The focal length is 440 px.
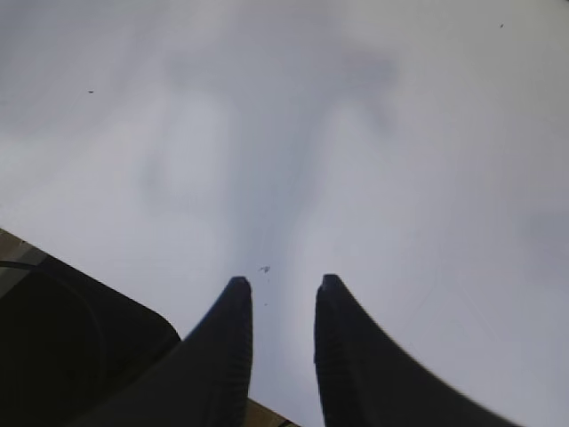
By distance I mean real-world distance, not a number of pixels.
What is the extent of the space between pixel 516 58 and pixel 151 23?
28.1 centimetres

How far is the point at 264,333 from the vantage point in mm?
349

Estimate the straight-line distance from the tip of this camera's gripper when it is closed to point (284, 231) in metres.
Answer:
0.224

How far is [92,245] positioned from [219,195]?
0.355 ft

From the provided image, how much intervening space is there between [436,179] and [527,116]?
0.084 meters

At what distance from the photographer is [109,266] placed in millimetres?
348

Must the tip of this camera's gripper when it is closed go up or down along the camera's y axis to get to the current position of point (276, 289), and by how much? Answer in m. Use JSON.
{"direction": "down", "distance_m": 0.048}

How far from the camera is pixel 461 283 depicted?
1.131 ft

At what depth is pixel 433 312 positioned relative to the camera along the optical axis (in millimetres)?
346

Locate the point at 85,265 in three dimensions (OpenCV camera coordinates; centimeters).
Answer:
(-15.9, 5.4, 34.8)

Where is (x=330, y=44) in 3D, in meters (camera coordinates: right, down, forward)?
(0.034, -0.117, 0.338)

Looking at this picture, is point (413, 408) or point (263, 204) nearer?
point (413, 408)

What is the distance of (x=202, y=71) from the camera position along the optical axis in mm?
339

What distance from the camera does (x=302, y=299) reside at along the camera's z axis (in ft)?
1.140

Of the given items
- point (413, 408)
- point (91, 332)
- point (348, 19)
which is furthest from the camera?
point (91, 332)

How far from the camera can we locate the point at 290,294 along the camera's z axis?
1.140ft

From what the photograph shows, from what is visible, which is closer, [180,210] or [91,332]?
[180,210]

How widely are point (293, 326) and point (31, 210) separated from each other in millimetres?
226

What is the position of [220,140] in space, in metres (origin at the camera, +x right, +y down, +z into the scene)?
(-0.052, -0.045, 0.342)

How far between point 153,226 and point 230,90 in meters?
0.123

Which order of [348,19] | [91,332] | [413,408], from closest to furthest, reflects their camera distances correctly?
[413,408] → [348,19] → [91,332]

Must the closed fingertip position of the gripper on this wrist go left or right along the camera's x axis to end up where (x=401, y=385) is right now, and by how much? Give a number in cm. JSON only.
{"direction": "right", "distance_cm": 1.9}

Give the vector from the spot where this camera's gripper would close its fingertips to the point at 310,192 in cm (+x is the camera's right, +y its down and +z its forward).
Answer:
(2.0, -2.9, 22.2)

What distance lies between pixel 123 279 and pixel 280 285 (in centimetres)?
12.5

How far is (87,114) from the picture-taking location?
13.46 inches

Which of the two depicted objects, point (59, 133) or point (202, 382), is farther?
point (59, 133)

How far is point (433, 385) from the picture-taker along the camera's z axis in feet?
0.229
